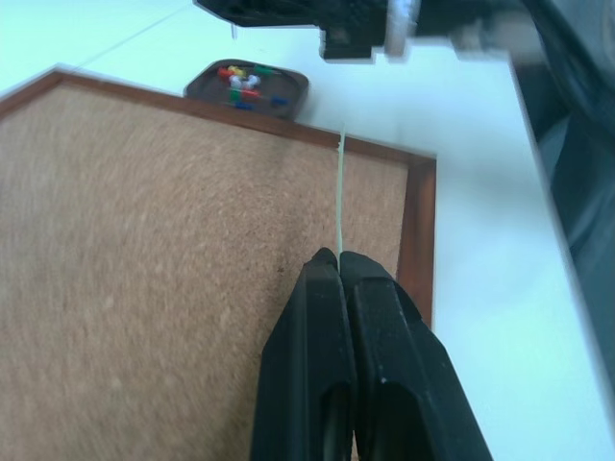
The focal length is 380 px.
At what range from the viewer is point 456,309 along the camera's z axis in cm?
18.8

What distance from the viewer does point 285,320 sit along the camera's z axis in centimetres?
6.9

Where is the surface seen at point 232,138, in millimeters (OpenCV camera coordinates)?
(-53, -66, 262)

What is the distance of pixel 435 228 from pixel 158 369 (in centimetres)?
16.6

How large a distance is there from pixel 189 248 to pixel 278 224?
0.048 metres

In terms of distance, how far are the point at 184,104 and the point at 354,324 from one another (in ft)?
0.877

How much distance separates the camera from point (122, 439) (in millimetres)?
126

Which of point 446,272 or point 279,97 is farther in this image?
point 279,97

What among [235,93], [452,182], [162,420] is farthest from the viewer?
[235,93]

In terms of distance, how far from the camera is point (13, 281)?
0.163m

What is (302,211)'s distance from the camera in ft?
0.708

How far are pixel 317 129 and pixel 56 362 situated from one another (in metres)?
0.213

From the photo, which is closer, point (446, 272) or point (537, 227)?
point (446, 272)

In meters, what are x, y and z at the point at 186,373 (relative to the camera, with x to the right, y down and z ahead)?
(-0.047, 0.054, 0.144)

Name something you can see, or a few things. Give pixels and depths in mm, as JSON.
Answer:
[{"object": "pushpins", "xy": [248, 81], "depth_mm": 321}]

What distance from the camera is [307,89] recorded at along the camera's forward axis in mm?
337

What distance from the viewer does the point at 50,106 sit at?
0.873ft

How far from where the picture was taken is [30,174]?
214mm
